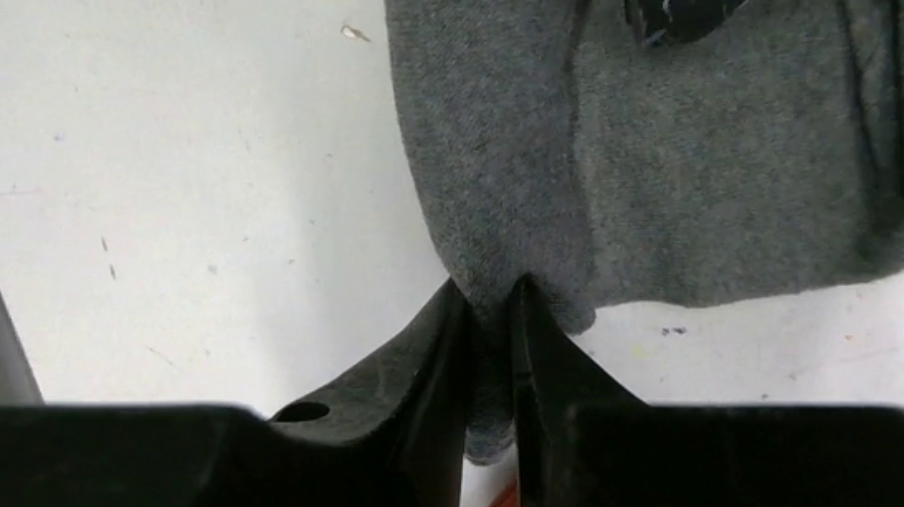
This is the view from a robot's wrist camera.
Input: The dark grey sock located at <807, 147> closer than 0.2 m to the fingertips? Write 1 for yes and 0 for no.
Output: 1
